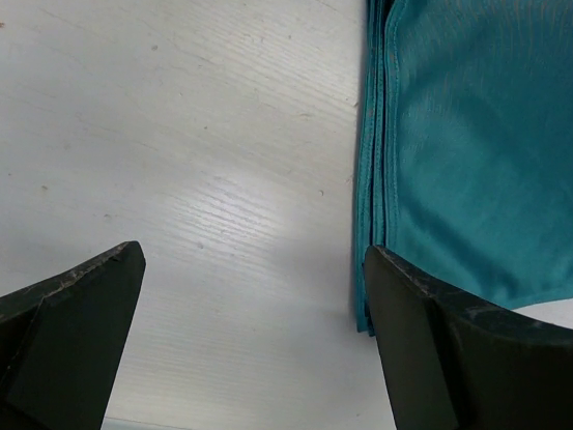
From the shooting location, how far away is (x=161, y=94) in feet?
0.67

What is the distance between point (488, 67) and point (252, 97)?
0.489 feet

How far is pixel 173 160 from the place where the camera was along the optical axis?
8.58 inches

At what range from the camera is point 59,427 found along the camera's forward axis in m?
0.09

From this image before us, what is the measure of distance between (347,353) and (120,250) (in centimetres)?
21.4

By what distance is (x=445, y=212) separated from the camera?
0.919 ft

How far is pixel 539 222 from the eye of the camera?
30.7cm

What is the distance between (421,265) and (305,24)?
17.7cm

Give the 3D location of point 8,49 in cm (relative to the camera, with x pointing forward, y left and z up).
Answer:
(18.0, 12.9, 7.7)

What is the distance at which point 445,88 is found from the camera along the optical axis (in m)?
0.25

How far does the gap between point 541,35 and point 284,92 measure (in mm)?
168

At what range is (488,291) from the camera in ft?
1.03

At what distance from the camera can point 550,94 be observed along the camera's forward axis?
0.27 meters

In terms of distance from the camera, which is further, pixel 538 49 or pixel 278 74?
pixel 538 49

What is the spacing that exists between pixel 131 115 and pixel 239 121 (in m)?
0.06

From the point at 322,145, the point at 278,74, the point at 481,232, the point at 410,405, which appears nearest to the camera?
the point at 410,405

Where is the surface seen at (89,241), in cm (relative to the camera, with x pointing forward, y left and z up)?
(21.9, 10.9, -1.5)

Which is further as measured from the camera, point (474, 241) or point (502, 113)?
point (474, 241)

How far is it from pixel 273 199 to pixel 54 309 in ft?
0.53

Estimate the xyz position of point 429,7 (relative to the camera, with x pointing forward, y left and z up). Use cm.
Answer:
(22.9, -8.0, 11.6)

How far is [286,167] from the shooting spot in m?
0.24

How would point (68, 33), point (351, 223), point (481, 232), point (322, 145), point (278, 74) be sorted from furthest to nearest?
point (481, 232) → point (351, 223) → point (322, 145) → point (278, 74) → point (68, 33)

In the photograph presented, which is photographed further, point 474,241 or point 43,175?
point 474,241
